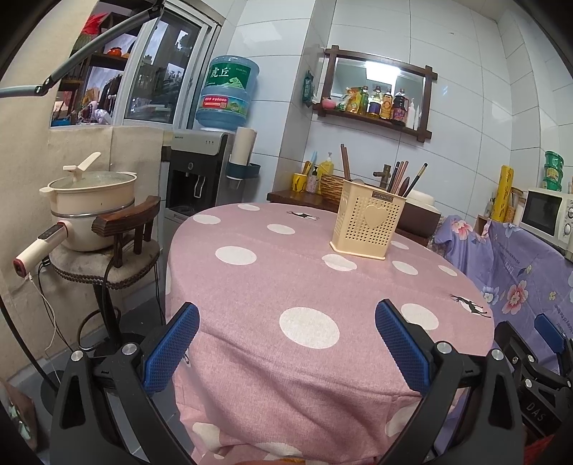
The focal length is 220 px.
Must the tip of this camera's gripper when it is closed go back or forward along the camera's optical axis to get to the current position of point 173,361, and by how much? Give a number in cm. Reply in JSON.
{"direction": "back", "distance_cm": 5.9}

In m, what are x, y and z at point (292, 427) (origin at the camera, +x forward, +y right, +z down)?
(0.149, 0.005, 0.176)

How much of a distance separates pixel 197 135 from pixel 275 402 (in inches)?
39.07

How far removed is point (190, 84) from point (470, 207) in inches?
73.84

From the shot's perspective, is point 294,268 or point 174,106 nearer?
point 294,268

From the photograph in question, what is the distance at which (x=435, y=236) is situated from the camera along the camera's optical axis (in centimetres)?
82.5

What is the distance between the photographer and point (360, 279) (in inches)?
14.55

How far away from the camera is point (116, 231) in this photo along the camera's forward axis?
1.179 ft

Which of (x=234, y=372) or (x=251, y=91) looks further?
(x=251, y=91)

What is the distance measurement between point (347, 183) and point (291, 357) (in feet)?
1.205

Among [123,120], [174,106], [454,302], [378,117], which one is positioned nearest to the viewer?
[454,302]

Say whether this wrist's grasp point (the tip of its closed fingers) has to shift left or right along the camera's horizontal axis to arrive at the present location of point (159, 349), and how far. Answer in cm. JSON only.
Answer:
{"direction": "left", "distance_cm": 4.7}

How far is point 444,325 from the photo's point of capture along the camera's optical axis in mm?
262

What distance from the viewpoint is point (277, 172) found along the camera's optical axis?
1.086m

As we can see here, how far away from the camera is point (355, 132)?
48.86 inches

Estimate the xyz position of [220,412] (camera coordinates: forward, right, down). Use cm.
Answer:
(16.8, -6.9, 17.9)

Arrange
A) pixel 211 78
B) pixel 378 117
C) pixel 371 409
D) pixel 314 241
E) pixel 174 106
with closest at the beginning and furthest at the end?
pixel 371 409
pixel 314 241
pixel 211 78
pixel 174 106
pixel 378 117

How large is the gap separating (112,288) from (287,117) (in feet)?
3.374

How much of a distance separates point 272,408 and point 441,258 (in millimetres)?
700

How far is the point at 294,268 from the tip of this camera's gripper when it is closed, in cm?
23.5

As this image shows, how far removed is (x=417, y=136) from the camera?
1085 millimetres

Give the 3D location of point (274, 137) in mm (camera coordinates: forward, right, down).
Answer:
(1028, -63, -519)

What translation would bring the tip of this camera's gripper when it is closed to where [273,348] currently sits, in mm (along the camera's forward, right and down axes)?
(65, -13, 71)

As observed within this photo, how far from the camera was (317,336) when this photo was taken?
223mm

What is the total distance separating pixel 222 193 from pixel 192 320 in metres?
0.950

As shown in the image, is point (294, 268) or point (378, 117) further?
point (378, 117)

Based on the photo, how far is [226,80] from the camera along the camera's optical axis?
2.566 ft
